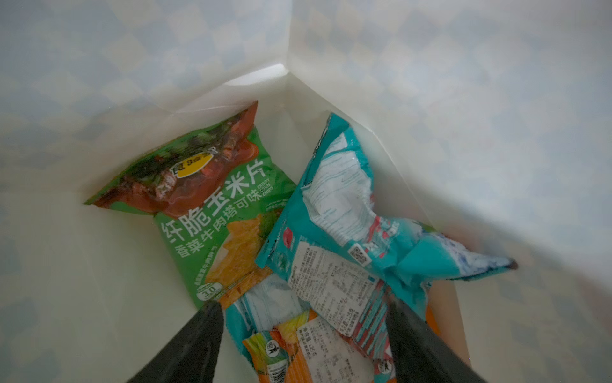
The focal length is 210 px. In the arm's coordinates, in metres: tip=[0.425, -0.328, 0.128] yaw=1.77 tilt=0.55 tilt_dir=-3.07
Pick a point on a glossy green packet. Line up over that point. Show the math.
Glossy green packet: at (211, 211)
Where the gripper would land: (297, 271)
Error right in the image ≈ -0.061 m
Error up in the image ≈ 0.042 m
Image right, in the arm's axes = (cos(yaw), sin(yaw)) = (cos(1.77), sin(1.77)) = (-0.198, 0.980)
Image up, in the arm's axes = (-sin(yaw), cos(yaw)) = (-0.980, -0.198)
Move = error right × image right + error up × image up = -0.061 × (-0.198, 0.980) + 0.042 × (-0.980, -0.198) = (-0.029, -0.068) m
Target = tip + move = (0.425, -0.328) + (-0.029, -0.068) = (0.396, -0.396) m
Length of the move = √((-0.029)² + (-0.068)²) = 0.074 m
Lined up before moving (within 0.02 m)? 0.074 ≥ 0.02, so no
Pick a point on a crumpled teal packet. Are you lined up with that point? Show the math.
Crumpled teal packet: at (347, 211)
Where the gripper would land: (297, 271)
Error right in the image ≈ 0.030 m
Error up in the image ≈ 0.041 m
Image right, in the arm's axes = (cos(yaw), sin(yaw)) = (cos(1.77), sin(1.77)) = (-0.198, 0.980)
Image up, in the arm's axes = (-sin(yaw), cos(yaw)) = (-0.980, -0.198)
Move = error right × image right + error up × image up = 0.030 × (-0.198, 0.980) + 0.041 × (-0.980, -0.198) = (-0.046, 0.021) m
Target = tip + move = (0.425, -0.328) + (-0.046, 0.021) = (0.379, -0.307) m
Length of the move = √((-0.046)² + 0.021²) = 0.051 m
Lined up (within 0.02 m)? 0.051 ≥ 0.02, so no
